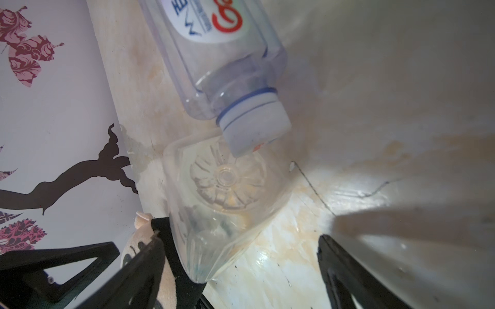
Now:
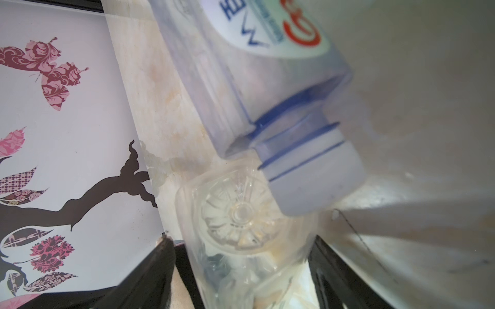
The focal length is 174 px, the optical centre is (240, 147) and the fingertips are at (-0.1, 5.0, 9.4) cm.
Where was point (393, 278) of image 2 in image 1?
[332, 211]
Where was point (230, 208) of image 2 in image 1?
[216, 171]
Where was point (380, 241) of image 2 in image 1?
[322, 183]
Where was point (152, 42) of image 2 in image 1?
[134, 17]
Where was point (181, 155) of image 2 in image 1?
[162, 133]
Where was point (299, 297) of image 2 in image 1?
[264, 248]
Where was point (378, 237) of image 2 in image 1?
[320, 179]
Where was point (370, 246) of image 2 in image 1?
[316, 188]
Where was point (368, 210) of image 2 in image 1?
[314, 158]
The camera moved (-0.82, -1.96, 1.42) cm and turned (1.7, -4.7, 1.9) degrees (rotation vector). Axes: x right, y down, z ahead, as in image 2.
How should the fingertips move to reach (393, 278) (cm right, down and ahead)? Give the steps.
In image 1: (332, 211)
Lens distortion: small
Without the rotation = (332, 211) rotated by (-1.7, 4.7, -1.9) degrees = (355, 217)
Parallax in y = 217 − 278 = -61 px
Pixels from centre = 217 − 147 = 70 px
Depth = (focal length × move down − pixels from centre × move ahead) / parallax = (174 × (-1.96) − 70 × 1.42) / (-61) = (-341.04 − 99.4) / (-61) = -440.44 / (-61) = 7.2 cm
Right of the camera ≈ 6.4 cm
Down from the camera ≈ 5.1 cm
From the fingertips = (right, down, depth) − fingertips = (6.4, 5.1, 7.2) − (-0.1, 5.0, 9.4) = (6.5, 0.1, -2.2) cm
Between the fingers? no
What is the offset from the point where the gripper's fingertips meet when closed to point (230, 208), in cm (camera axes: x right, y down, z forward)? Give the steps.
In image 1: (216, 171)
Lens distortion: small
Without the rotation = (216, 171) rotated by (-1.7, 4.7, -1.9) degrees = (231, 177)
Parallax in y = 177 − 208 = -31 px
Pixels from centre = 177 − 147 = 30 px
Depth = (focal length × move down − pixels from centre × move ahead) / parallax = (174 × (-1.96) − 30 × 1.42) / (-31) = (-341.04 − 42.6) / (-31) = -383.64 / (-31) = 12.4 cm
Right of the camera ≈ -0.7 cm
Down from the camera ≈ 4.1 cm
From the fingertips = (right, down, depth) − fingertips = (-0.7, 4.1, 12.4) − (-0.1, 5.0, 9.4) = (-0.6, -0.9, 3.0) cm
Between the fingers? no
